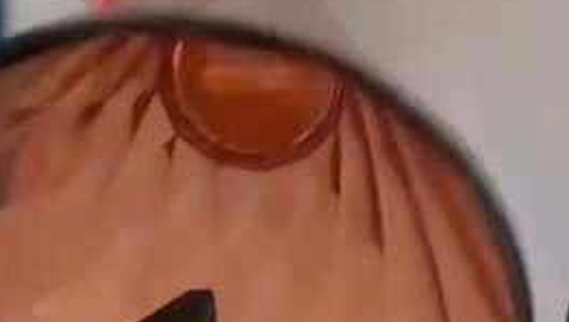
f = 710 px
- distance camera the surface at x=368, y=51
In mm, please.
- 239 millimetres
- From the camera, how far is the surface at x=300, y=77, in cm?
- 23 centimetres
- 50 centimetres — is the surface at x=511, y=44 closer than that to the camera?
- yes
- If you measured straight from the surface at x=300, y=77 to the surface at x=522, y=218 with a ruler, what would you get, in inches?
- 4 inches
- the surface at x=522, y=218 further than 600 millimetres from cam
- no
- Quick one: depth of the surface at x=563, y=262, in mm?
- 257 millimetres
